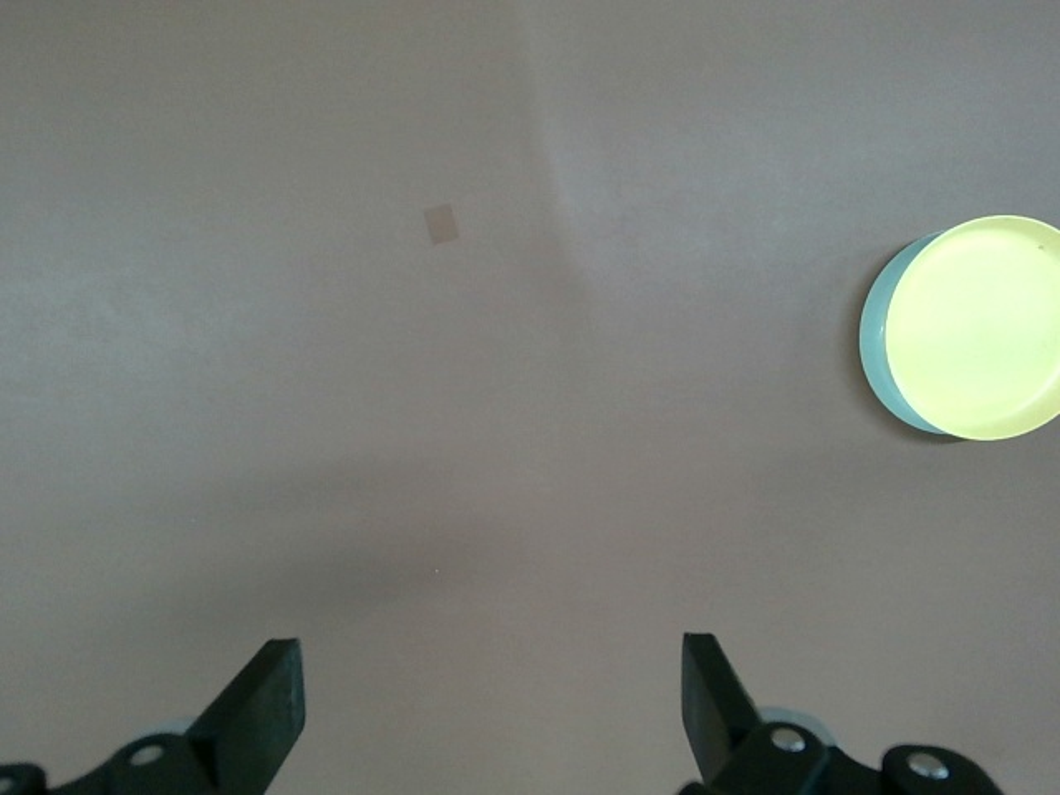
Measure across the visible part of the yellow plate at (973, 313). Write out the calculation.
Physical size ~ 18.2 cm
Edges: (972, 221), (972, 438)
Size in the image = 438 - 221 = 217 px
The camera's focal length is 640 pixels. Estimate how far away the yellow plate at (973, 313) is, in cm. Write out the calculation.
Depth = focal length * physical size / size in the image = 640 * 18.2 / 217 = 53.7 cm
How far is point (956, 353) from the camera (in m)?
0.55
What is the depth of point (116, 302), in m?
0.55
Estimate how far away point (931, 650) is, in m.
0.60
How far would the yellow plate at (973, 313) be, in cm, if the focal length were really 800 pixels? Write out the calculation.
Depth = focal length * physical size / size in the image = 800 * 18.2 / 217 = 67.1 cm
